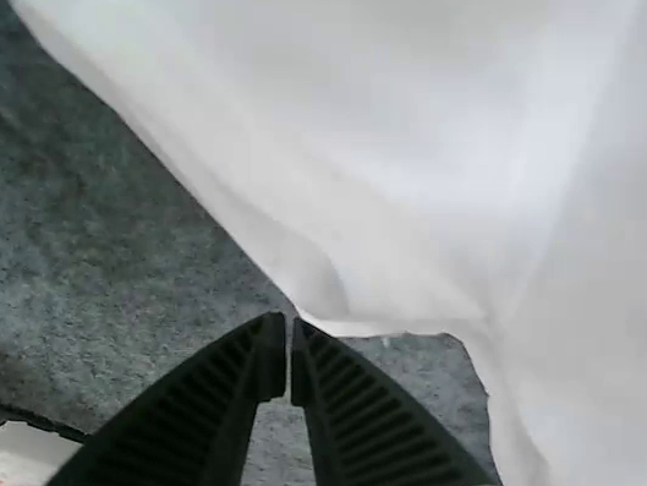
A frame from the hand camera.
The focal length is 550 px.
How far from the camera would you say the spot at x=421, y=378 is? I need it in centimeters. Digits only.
17.7
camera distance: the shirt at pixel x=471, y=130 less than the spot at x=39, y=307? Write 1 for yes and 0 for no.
1
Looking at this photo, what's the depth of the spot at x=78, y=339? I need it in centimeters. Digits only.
19.5
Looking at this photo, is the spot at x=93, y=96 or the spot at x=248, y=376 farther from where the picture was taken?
spot at x=93, y=96
